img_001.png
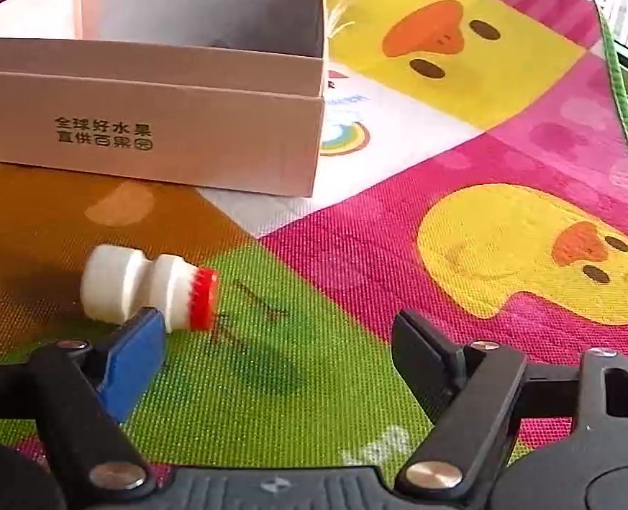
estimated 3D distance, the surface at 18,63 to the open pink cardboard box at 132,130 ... 67 mm
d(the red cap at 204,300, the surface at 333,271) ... 67 mm
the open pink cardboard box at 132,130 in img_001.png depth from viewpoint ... 231 mm
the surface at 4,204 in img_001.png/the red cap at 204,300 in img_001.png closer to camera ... the red cap at 204,300 in img_001.png
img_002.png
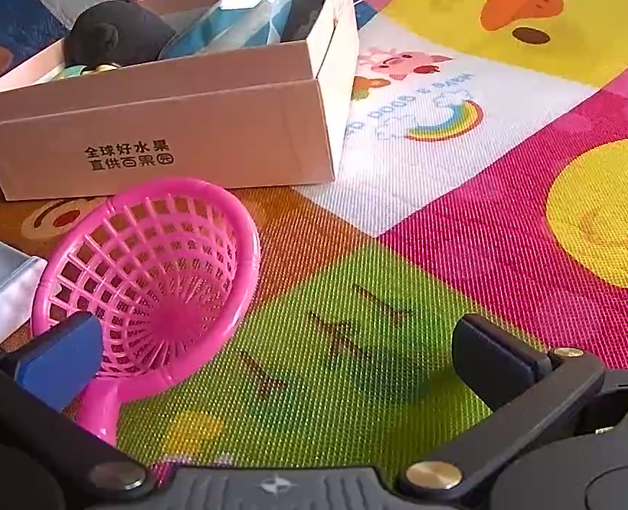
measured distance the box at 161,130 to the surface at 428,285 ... 143 mm
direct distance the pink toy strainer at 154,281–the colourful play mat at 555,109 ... 235 mm
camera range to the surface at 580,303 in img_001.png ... 220 mm
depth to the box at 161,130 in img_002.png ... 242 mm
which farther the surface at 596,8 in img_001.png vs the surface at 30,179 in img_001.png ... the surface at 596,8 in img_001.png
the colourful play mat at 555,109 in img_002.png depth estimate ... 275 mm
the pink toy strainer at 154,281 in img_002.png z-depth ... 168 mm
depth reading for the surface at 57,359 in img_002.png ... 107 mm
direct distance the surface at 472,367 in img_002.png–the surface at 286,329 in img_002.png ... 75 mm
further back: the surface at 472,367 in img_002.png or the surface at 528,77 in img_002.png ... the surface at 528,77 in img_002.png
